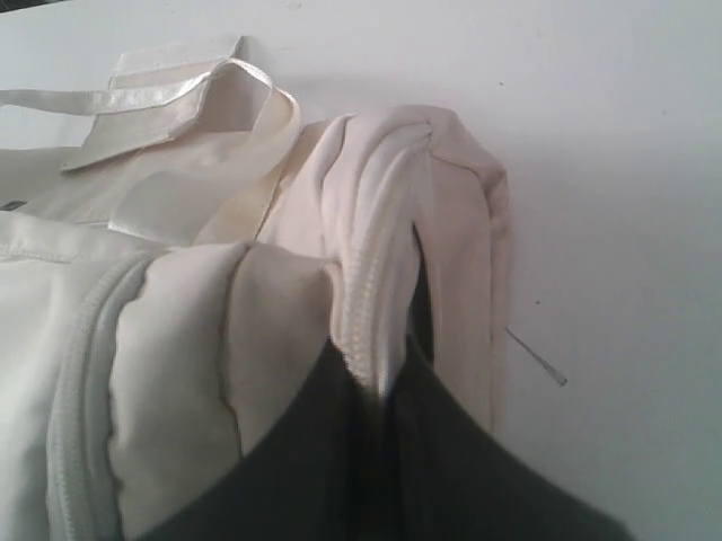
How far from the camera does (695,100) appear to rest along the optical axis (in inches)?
11.75

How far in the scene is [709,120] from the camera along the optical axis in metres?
0.292

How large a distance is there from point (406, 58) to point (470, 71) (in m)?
0.047

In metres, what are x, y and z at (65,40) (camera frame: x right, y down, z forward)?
(-0.258, -0.180, 0.494)

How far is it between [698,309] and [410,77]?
0.215 meters

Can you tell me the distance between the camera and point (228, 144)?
0.359 meters

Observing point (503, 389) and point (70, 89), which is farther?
point (70, 89)

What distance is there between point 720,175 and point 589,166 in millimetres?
61

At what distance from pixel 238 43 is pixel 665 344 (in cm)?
34.5

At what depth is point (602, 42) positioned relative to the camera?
1.076 ft

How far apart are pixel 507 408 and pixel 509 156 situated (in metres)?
0.141

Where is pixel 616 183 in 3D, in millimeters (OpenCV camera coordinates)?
(136, -33, 296)

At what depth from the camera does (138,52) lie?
0.457m

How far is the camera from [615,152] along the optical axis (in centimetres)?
30.3

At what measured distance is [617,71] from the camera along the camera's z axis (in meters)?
0.319

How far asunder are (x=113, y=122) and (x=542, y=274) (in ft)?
1.065

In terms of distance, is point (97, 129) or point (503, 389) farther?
point (97, 129)

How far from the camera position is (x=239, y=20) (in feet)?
1.435

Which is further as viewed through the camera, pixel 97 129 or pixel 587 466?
pixel 97 129

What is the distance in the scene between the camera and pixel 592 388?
10.42 inches

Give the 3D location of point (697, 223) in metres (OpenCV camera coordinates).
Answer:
(0.166, -0.010, 0.276)
